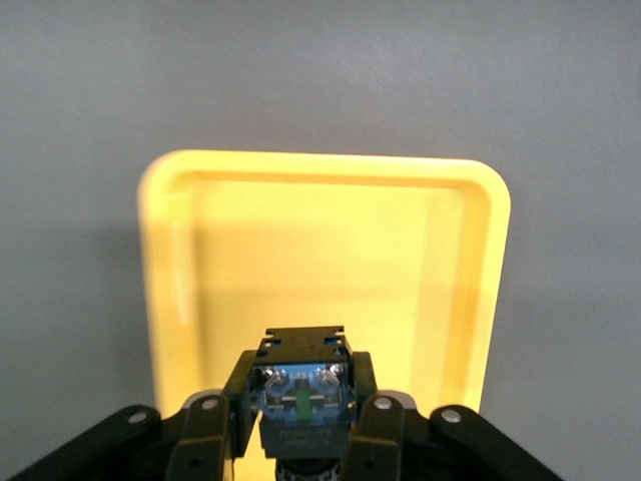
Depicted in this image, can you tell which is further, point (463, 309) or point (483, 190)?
point (463, 309)

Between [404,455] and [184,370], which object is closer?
[404,455]

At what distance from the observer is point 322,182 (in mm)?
299

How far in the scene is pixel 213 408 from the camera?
116 mm

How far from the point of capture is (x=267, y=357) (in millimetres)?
141

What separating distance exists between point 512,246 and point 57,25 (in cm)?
38.1

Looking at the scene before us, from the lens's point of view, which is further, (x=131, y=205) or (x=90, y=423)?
(x=90, y=423)

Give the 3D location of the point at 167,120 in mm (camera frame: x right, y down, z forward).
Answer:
(-117, -91, 289)

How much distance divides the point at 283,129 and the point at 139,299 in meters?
0.18

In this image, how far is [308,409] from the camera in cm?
13.5

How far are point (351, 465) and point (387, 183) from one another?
23.8 centimetres

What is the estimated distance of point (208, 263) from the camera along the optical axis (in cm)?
31.4

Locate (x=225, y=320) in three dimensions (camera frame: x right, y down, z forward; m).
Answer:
(-0.082, 0.066, 0.327)

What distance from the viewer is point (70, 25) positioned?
27.2 centimetres

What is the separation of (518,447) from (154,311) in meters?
0.27

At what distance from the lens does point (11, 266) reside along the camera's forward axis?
31.5 centimetres

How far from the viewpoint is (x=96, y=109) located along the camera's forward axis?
0.29 metres

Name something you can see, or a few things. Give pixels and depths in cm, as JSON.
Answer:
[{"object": "tray", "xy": [321, 241], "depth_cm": 31.2}, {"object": "button", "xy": [300, 396], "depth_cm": 13.5}]
